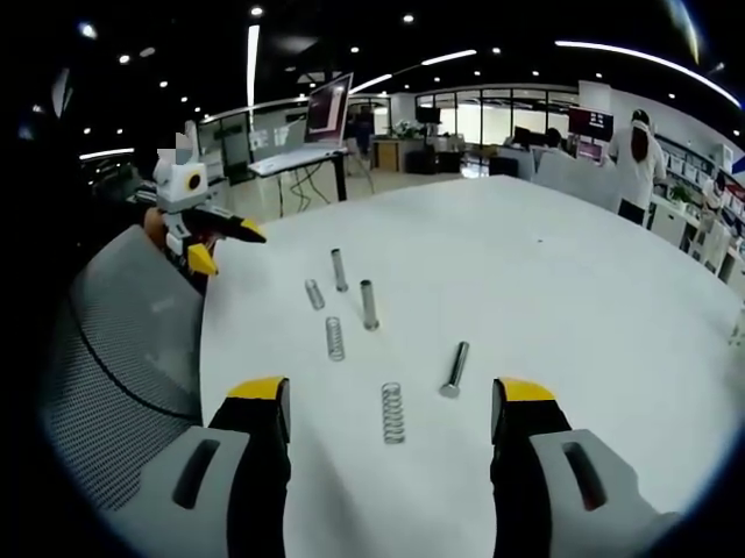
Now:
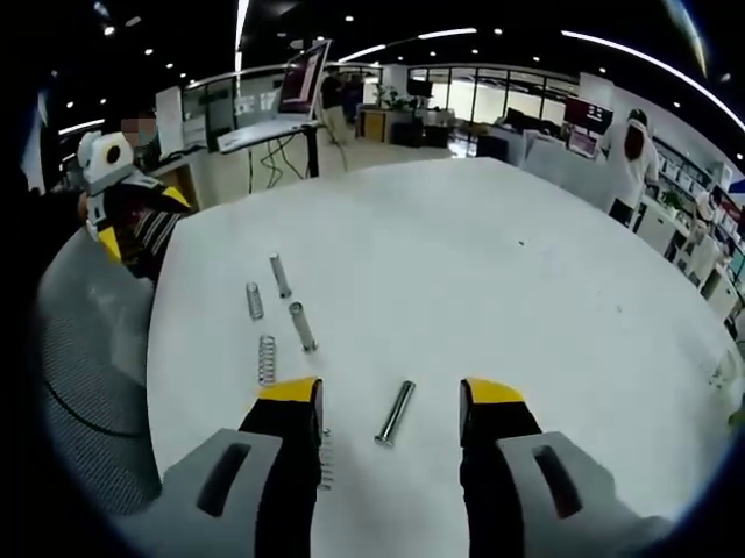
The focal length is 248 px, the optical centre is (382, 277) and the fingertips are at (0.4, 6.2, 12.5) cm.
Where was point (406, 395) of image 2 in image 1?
[462, 353]
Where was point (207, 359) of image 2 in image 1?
[272, 342]
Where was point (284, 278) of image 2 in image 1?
[342, 272]
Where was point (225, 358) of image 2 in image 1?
[291, 339]
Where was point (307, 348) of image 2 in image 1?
[370, 326]
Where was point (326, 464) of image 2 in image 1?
[398, 417]
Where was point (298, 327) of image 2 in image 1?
[366, 304]
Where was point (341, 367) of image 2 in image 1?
[401, 339]
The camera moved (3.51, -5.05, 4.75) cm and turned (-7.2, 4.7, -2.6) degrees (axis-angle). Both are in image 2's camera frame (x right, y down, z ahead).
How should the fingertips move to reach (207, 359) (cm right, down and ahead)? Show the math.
In image 1: (272, 342)
Lens distortion: too large to triangulate
Estimated depth: about 20.3 cm
Right of the camera: about -18.5 cm
Down from the camera: about 8.8 cm
From the fingertips = (right, down, depth) - fingertips = (-18.5, 8.8, 20.3) - (0.4, 6.2, 12.5) = (-18.9, 2.6, 7.8) cm
If I closed now, would that point be between the fingertips? no
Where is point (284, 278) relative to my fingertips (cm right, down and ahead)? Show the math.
In image 1: (342, 272)
Lens distortion: small
Corrected for the turn = (342, 272) rotated by (7.2, -4.7, 2.6) degrees = (321, 238)
Disparity in y = 238 - 278 = -40 px
Pixels from centre = 238 - 277 = -39 px
Depth = (focal length * move down - pixels from centre * move ahead) / disparity = (248 * (-5.05) - (-39) * 4.75) / (-40) = (-1252.4 - (-185.25)) / (-40) = -1067.15 / (-40) = 26.7 cm
Right of the camera: about -11.2 cm
Down from the camera: about 0.2 cm
From the fingertips = (right, down, depth) - fingertips = (-11.2, 0.2, 26.7) - (0.4, 6.2, 12.5) = (-11.6, -6.0, 14.2) cm
If I closed now, would that point be between the fingertips? no
